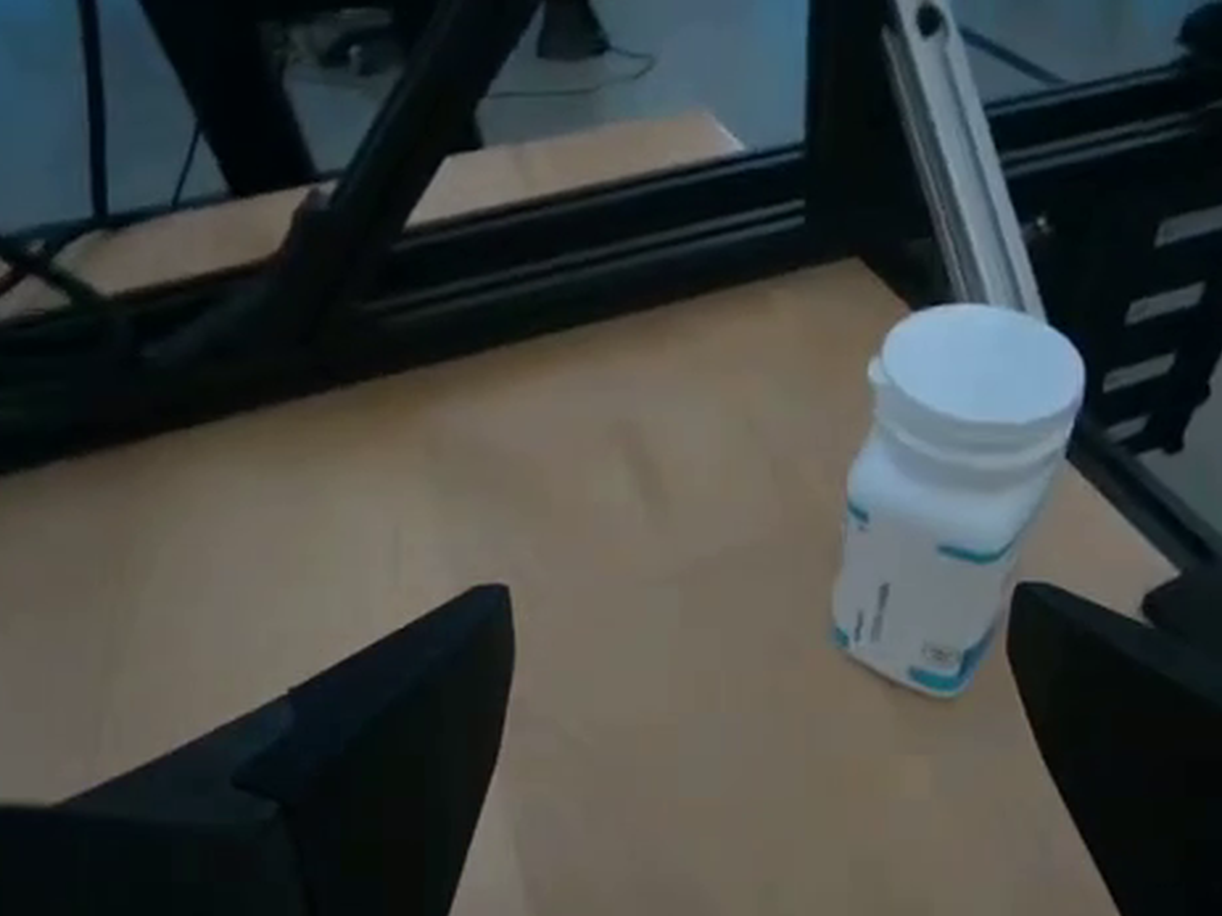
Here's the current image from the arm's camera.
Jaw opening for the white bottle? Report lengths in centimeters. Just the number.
4
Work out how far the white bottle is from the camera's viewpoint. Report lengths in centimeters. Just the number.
16
